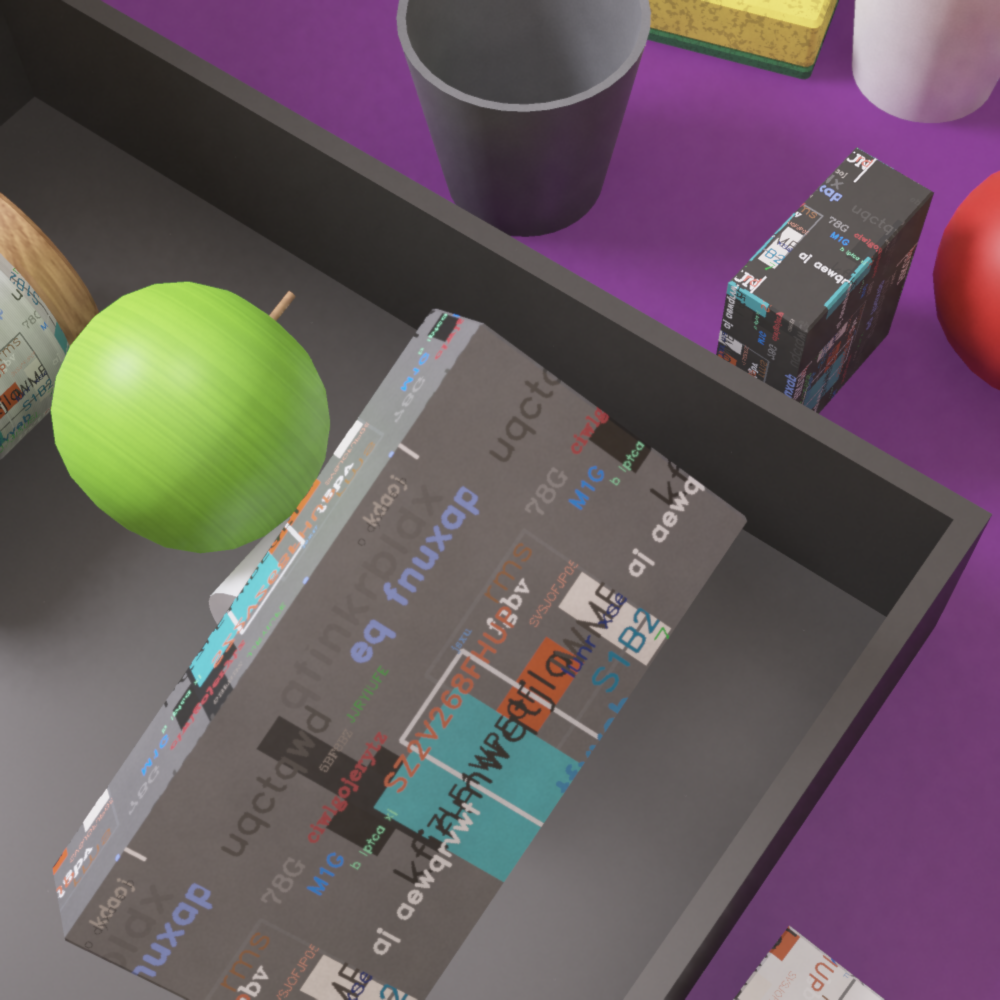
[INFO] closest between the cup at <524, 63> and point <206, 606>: point <206, 606>
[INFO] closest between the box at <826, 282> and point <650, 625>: point <650, 625>
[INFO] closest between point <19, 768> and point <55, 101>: point <19, 768>
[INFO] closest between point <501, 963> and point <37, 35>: point <501, 963>
